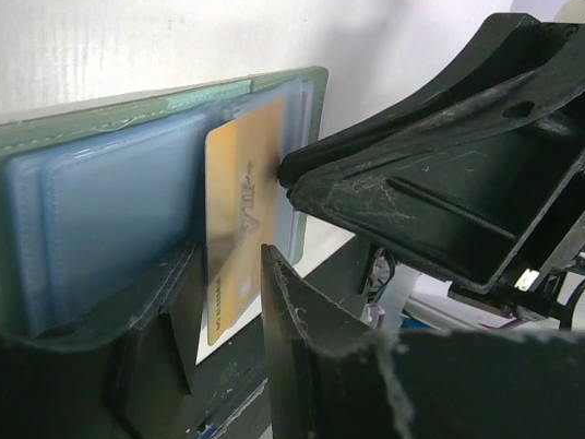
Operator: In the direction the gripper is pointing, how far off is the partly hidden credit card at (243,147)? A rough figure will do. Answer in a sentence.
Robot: The remaining forward travel before the fingers are even with the partly hidden credit card is 3 cm.
